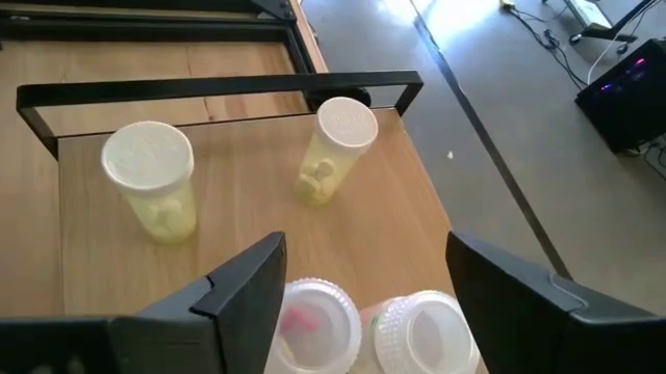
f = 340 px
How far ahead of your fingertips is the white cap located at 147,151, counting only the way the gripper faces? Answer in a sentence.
The along-axis distance from the fingertips to the white cap located at 147,151 works out to 0.010 m.
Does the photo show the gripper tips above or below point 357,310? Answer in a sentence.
In the photo, the gripper tips are above point 357,310.
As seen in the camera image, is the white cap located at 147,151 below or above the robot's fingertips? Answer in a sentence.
In the camera image, the white cap located at 147,151 is above the robot's fingertips.
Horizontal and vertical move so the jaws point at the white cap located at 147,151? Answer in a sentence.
Getting the TCP in line with the white cap located at 147,151 takes 0.073 m left and 0.028 m up.
